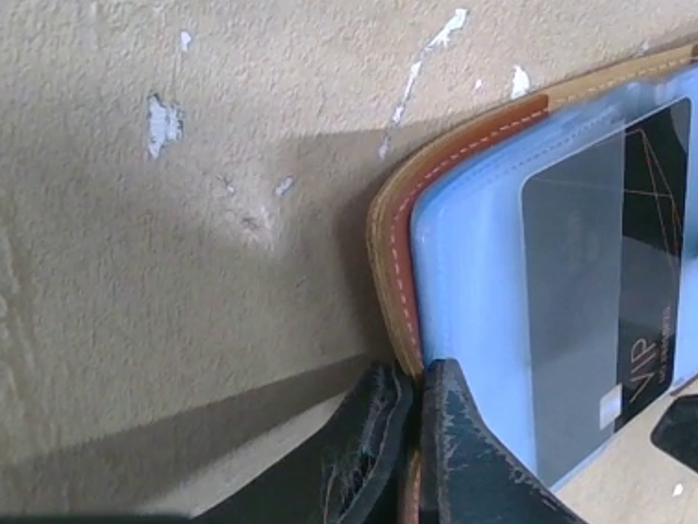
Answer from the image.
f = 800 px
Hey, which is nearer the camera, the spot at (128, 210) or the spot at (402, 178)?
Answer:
The spot at (128, 210).
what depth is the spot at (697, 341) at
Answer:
208 mm.
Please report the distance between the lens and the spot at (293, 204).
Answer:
134 mm.
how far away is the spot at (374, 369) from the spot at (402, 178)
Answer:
33 mm.
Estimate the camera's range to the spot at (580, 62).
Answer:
159 mm.
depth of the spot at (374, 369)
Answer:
134 mm.
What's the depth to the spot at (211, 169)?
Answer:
124 mm.
